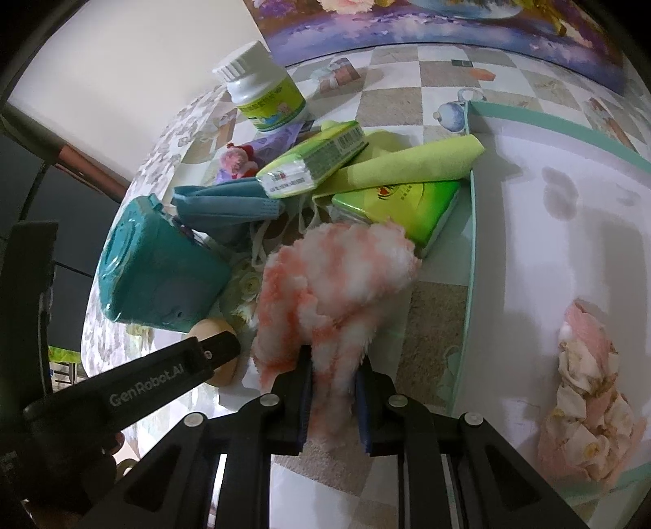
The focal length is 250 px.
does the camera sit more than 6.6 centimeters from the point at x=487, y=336 Yep.
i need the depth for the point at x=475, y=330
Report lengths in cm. 11.4 centimeters.
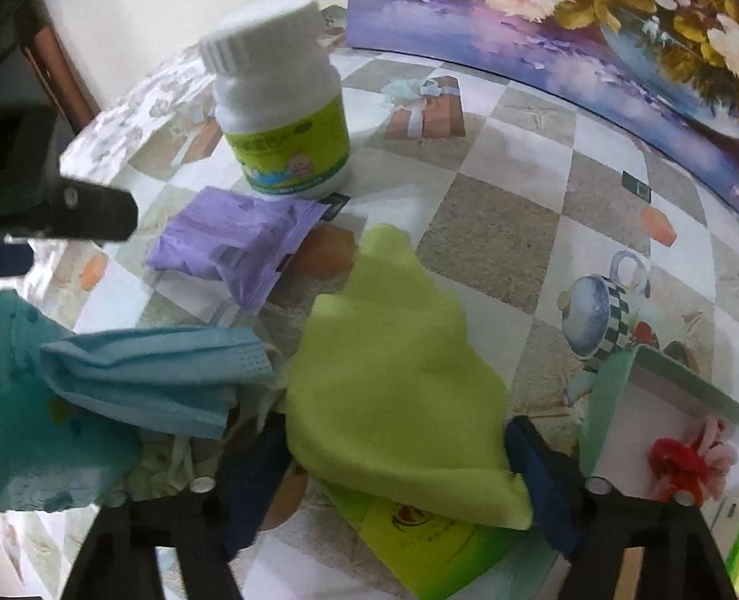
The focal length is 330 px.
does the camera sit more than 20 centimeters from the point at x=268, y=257 Nope.
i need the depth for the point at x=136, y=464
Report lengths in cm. 11.9 centimeters.
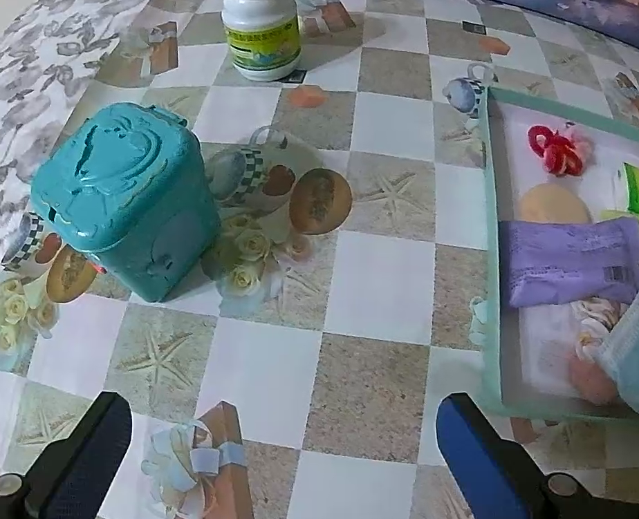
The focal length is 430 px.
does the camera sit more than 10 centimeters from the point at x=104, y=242 Yep.
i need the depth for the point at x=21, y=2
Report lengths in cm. 54.1 centimeters.
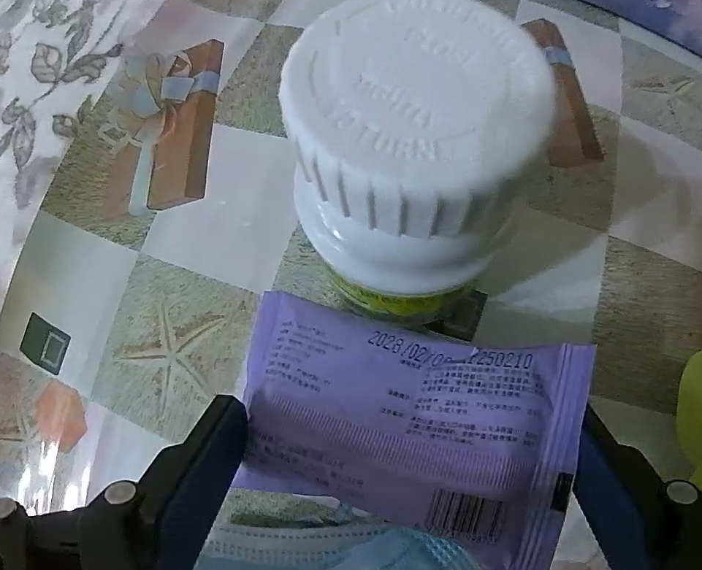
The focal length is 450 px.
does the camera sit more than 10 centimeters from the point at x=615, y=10 Yep.
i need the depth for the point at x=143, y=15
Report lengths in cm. 22.1 centimeters.
